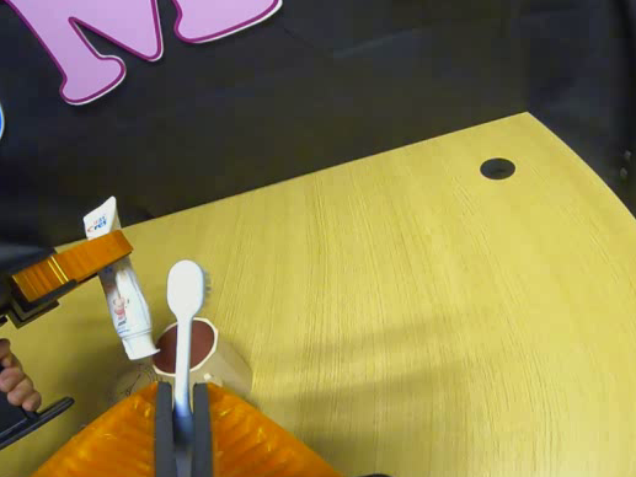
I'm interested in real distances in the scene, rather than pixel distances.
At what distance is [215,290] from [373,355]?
26.1cm

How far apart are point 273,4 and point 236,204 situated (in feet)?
1.316

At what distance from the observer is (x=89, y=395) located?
0.451 m

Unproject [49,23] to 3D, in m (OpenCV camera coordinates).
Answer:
(-0.339, -0.344, 0.377)

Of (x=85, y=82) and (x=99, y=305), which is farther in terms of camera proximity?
(x=99, y=305)

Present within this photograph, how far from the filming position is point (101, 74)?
1.514ft

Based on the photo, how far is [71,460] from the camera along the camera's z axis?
75 mm

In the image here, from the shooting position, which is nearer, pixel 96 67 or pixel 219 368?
pixel 219 368

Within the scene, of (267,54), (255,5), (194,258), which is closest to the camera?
(255,5)

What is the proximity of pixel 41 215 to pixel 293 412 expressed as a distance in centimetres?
67.1

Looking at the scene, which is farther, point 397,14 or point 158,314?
point 158,314

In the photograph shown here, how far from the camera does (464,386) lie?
333mm

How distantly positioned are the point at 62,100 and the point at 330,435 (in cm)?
62.1

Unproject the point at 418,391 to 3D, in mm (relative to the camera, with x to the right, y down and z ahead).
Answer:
(106, 158, 344)

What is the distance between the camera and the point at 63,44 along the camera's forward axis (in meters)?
0.408

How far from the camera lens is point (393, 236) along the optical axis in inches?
20.41

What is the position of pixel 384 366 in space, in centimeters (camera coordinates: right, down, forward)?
(7.4, 14.1, 37.7)

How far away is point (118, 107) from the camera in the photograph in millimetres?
514

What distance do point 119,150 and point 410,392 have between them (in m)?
0.580

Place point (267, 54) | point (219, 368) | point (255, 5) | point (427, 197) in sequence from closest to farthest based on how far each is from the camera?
1. point (219, 368)
2. point (255, 5)
3. point (267, 54)
4. point (427, 197)

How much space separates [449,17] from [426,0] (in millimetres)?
47

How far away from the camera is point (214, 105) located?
0.548m

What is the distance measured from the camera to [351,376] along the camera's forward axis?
14.90 inches
